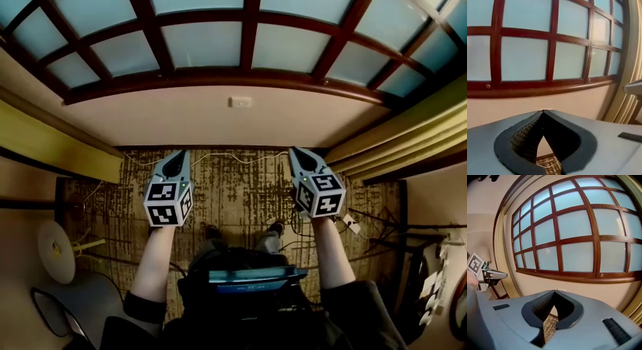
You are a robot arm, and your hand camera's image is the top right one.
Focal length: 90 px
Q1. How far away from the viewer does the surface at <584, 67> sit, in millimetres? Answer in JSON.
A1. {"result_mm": 553}

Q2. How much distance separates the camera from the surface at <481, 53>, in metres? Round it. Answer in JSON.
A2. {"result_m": 0.29}

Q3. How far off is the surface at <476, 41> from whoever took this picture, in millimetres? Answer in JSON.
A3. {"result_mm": 251}

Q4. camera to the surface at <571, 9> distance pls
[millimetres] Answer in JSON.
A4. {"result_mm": 354}

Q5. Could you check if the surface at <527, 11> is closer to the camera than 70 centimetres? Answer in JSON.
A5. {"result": true}

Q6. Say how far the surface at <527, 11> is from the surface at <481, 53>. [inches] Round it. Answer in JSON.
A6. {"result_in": 12}

